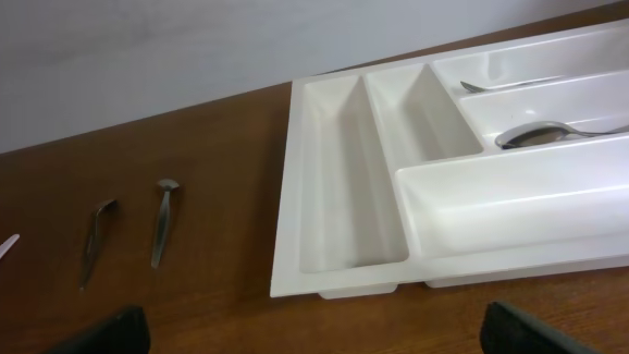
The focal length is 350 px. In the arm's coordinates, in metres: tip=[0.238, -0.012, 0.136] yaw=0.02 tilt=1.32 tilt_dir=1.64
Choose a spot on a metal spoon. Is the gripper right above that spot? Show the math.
Metal spoon: pixel (168, 184)
Spot straight below the gripper: below the image
Offset right in the image ≈ -0.203 m
Offset up in the image ≈ 0.269 m
Image right, in the arm's axes = (cos(yaw), sin(yaw)) = (cos(0.02), sin(0.02)) = (1.000, 0.020)
Image up, in the arm's axes = (-sin(yaw), cos(yaw)) = (-0.020, 1.000)
Move = offset right × image right + offset up × image up = -0.203 × (1.000, 0.020) + 0.269 × (-0.020, 1.000) = (-0.208, 0.265) m
Target = tip + move = (0.238, -0.012) + (-0.208, 0.265) = (0.030, 0.253) m
Distance to move = √((-0.208)² + 0.265²) = 0.337 m
Lined up (within 0.02 m)? 0.337 ≥ 0.02, so no
